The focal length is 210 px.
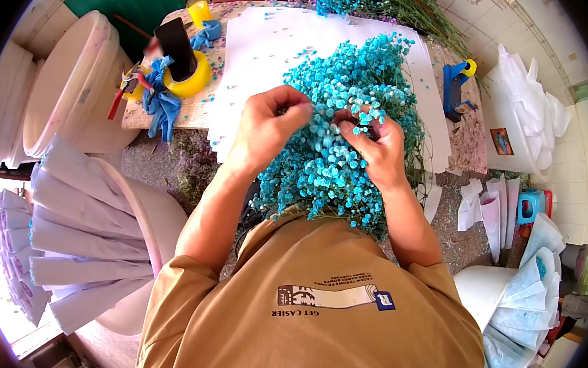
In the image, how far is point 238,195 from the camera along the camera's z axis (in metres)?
0.27

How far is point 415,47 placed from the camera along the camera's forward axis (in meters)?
0.51

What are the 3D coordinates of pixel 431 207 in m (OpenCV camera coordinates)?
(0.875, 0.142, 1.135)

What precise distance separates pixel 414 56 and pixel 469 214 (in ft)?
4.20

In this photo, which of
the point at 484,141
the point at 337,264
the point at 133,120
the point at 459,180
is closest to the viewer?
the point at 337,264

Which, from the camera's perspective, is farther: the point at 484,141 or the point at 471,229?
the point at 471,229

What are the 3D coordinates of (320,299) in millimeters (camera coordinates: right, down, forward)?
(30, 129, 212)

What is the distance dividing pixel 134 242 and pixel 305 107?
0.93m

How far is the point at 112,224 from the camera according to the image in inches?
22.88

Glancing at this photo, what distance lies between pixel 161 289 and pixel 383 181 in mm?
359

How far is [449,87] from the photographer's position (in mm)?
497

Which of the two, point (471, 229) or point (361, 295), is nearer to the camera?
point (361, 295)

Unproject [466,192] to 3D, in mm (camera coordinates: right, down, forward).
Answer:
(1208, 48, 1116)

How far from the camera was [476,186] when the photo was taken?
103.5 cm

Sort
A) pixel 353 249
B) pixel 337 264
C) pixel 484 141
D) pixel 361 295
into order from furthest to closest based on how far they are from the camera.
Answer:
pixel 484 141
pixel 353 249
pixel 337 264
pixel 361 295

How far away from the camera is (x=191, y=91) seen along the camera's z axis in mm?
467

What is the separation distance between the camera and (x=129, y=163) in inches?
42.53

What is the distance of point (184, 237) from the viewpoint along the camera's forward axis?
0.29 meters

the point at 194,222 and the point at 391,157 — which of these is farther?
the point at 194,222

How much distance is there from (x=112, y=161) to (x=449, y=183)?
7.884 ft

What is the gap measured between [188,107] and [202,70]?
10.2cm

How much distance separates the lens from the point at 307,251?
0.30 meters

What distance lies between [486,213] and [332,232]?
5.527ft
